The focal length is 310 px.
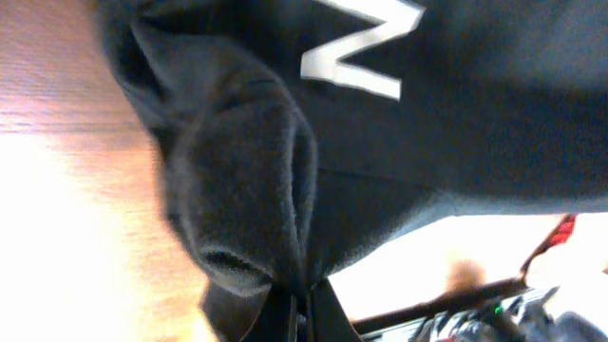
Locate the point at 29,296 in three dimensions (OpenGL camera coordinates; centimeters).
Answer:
(-22.2, -10.1, -24.6)

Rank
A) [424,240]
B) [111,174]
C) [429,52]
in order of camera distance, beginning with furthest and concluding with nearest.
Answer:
[424,240] → [429,52] → [111,174]

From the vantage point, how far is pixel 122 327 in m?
0.300

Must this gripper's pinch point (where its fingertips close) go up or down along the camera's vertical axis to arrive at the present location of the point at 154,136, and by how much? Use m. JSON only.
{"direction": "up", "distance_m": 0.058}

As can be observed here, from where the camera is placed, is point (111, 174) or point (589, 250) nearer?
point (111, 174)

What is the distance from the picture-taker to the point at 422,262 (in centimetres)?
43.3

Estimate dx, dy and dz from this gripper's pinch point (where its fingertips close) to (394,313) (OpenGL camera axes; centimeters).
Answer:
(14.4, -19.3, -39.7)

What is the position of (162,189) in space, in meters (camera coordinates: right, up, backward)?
(-0.109, -0.013, -0.234)

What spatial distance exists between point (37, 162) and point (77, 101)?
0.051 metres

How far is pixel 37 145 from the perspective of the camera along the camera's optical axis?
0.620ft

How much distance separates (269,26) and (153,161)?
0.124m

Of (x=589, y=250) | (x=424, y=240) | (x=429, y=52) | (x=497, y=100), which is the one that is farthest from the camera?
(x=589, y=250)

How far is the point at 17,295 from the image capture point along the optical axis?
0.793 ft

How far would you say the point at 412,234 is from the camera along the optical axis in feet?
1.262

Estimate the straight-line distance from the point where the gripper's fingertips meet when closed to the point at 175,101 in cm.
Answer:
14.6

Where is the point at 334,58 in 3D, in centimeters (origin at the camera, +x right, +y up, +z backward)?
(2.1, 8.3, -22.6)

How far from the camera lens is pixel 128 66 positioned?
0.594 ft

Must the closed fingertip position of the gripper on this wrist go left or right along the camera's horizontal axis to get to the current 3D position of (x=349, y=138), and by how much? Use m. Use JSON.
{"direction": "right", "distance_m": 0.034}

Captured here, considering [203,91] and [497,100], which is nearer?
[203,91]

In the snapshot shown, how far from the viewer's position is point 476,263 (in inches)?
19.56

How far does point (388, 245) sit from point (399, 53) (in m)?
0.231

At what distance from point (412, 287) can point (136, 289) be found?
0.374 metres

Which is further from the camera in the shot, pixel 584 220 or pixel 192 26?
pixel 584 220

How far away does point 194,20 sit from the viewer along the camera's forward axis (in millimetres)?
181

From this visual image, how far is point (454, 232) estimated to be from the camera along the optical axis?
0.418m

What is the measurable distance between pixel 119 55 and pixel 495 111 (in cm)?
29.9

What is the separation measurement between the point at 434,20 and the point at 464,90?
0.071m
